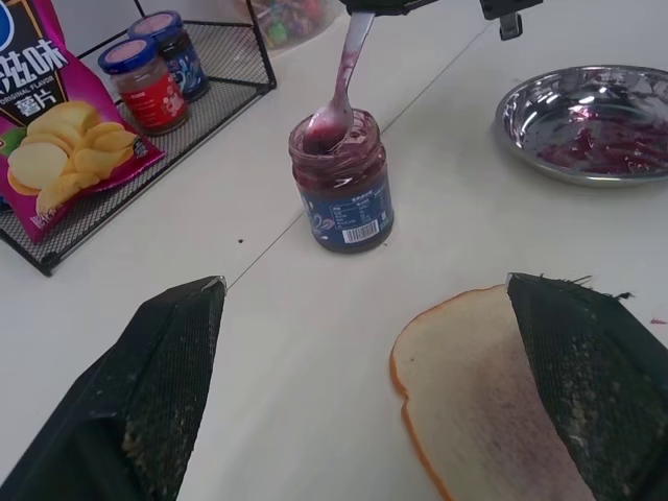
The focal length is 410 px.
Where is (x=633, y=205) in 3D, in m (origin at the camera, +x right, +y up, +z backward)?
(0.186, 0.030, -0.254)

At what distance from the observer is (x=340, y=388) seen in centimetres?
21.3

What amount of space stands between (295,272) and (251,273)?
3.2 cm

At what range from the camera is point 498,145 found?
1.037 ft

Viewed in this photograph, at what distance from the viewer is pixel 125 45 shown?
39.7cm

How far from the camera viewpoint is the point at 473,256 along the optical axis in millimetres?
253

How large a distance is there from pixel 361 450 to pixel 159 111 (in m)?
0.372

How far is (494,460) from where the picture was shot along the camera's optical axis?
0.550 feet

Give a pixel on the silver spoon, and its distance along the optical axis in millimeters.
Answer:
(341, 84), 233 millimeters

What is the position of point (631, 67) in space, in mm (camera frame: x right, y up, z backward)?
(217, 135, -297)

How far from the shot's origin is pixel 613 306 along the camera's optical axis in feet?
0.239

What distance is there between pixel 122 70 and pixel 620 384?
43.6cm

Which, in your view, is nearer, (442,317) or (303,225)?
(442,317)

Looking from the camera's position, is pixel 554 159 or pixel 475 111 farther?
pixel 475 111

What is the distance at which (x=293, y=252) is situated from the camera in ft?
0.939

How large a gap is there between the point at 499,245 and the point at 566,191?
67 mm

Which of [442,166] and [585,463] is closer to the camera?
[585,463]

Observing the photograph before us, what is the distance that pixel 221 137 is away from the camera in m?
0.407
